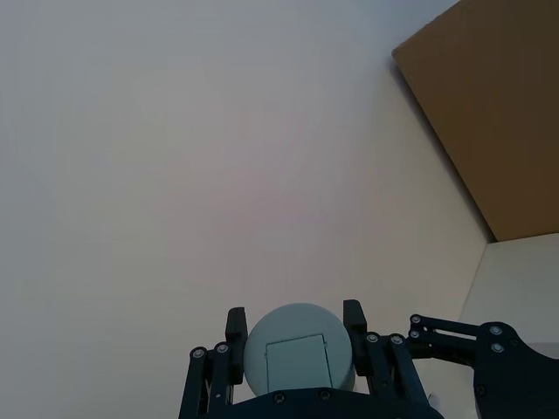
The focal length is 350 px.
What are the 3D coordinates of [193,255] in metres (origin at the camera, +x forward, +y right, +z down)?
(0.404, -0.103, 0.060)

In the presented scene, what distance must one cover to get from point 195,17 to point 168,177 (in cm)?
22.3

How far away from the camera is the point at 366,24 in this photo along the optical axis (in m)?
0.728

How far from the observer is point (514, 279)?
2.372 feet

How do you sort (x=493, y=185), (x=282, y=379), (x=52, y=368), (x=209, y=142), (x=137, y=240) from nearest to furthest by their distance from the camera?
(x=282, y=379)
(x=52, y=368)
(x=137, y=240)
(x=209, y=142)
(x=493, y=185)

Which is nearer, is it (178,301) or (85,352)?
(85,352)

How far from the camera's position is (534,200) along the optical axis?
0.758 meters

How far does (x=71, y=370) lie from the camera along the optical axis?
0.309 m

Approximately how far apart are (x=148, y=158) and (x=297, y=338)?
296 millimetres

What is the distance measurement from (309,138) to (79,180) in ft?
1.119

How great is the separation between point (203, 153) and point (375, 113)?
0.407 metres

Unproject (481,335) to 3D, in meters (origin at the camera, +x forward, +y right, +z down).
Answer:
(0.192, 0.113, 0.074)

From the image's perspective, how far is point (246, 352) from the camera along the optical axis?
172 millimetres

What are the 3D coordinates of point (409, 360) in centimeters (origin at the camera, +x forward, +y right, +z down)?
(15.3, 5.7, 7.0)

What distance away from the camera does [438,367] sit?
0.508 m

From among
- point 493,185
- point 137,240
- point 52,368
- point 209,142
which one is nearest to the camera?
point 52,368

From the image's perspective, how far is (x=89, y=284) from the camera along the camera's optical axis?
333 millimetres

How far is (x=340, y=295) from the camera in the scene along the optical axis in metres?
0.527

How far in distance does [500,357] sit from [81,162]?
380mm

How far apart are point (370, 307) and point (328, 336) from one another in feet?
1.381

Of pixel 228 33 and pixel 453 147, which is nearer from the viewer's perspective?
pixel 228 33

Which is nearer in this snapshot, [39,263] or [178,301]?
[39,263]

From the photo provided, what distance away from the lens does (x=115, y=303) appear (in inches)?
13.53
